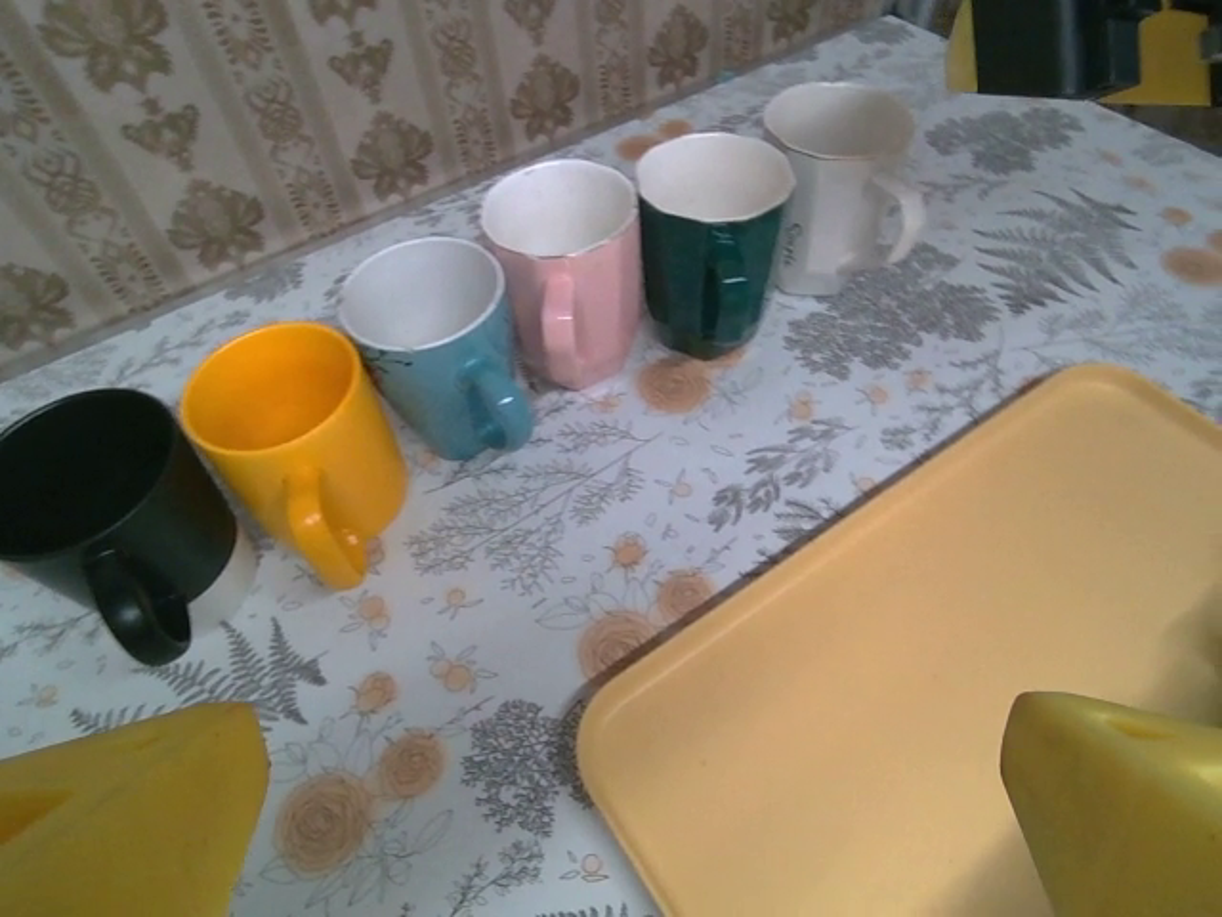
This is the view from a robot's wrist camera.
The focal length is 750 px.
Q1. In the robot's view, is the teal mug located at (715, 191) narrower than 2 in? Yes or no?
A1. no

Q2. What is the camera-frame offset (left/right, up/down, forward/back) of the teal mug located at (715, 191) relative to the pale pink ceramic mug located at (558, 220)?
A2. 3.5 in to the right / 0.8 in up / 0.5 in forward

